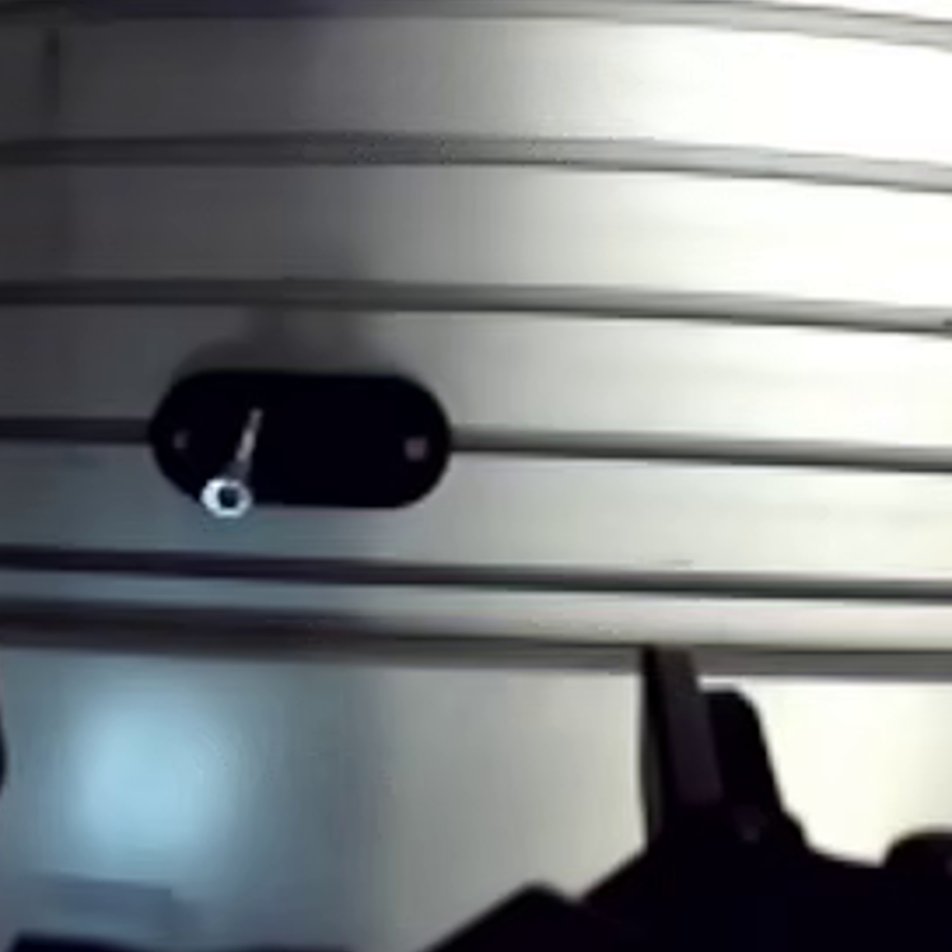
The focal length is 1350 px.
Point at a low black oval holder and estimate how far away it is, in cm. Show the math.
Location: (264, 435)
Edges: (152, 444), (449, 444)
Apparent size = 449 - 152 = 297 px
True size ~ 10.5 cm
Depth = focal length * true size / apparent size = 1350 * 10.5 / 297 = 47.7 cm
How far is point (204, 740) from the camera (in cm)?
49.4
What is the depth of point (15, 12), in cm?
41.6
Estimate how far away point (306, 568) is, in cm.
48.1
